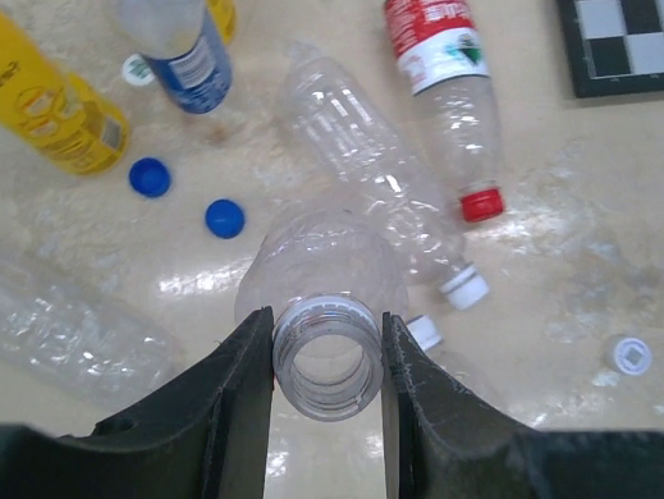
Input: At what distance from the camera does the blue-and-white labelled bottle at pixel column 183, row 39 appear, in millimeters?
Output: about 264 millimeters
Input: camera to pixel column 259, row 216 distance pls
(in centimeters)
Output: about 40.3 centimeters
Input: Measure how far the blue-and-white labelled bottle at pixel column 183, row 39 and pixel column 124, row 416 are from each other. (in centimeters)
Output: about 23.7 centimeters
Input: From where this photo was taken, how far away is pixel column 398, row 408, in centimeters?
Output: about 8.4 centimeters
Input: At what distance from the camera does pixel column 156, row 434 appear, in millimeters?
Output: about 66 millimeters
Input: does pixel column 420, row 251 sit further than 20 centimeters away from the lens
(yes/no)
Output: yes
